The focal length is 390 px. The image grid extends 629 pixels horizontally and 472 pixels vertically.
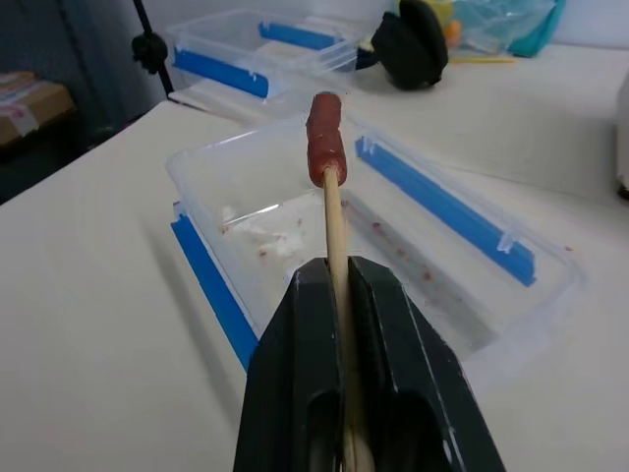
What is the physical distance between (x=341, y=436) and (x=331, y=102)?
14.3cm

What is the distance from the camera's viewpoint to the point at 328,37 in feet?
1.678

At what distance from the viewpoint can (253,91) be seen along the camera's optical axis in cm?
49.1

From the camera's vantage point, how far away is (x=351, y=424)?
0.066m

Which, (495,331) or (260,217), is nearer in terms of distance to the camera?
(495,331)

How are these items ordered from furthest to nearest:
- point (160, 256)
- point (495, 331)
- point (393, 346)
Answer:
point (160, 256)
point (495, 331)
point (393, 346)

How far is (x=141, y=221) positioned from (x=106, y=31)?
80.9 cm

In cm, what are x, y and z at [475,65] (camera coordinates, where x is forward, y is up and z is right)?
(51.6, 23.7, 22.1)

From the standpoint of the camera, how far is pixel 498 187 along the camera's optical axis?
311mm

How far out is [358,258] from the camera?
90mm

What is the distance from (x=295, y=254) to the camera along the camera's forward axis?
273 millimetres

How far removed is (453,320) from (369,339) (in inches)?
6.84

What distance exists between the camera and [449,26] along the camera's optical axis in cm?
52.7

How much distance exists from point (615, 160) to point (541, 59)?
253 millimetres

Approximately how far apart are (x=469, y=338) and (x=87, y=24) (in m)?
1.034

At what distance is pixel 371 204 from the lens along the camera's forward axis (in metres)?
0.305

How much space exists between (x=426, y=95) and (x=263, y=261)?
1.020 feet

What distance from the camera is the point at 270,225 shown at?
29.8cm

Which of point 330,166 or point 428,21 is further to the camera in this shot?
point 428,21

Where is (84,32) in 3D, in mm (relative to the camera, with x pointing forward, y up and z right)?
(881, 481, -530)

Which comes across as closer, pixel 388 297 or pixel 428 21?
pixel 388 297

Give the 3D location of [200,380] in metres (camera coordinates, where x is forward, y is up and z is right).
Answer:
(0.206, -0.075, -0.060)

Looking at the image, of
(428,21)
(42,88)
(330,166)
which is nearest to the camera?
(330,166)
